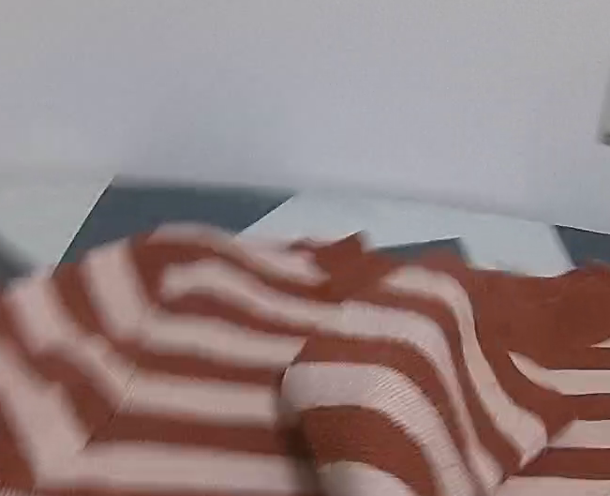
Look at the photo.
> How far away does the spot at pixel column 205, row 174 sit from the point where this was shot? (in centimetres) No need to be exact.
Approx. 42 centimetres.
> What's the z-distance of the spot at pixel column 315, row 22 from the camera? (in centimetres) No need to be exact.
Approx. 39 centimetres.
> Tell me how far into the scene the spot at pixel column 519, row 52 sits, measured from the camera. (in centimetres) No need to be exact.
Approx. 39 centimetres.
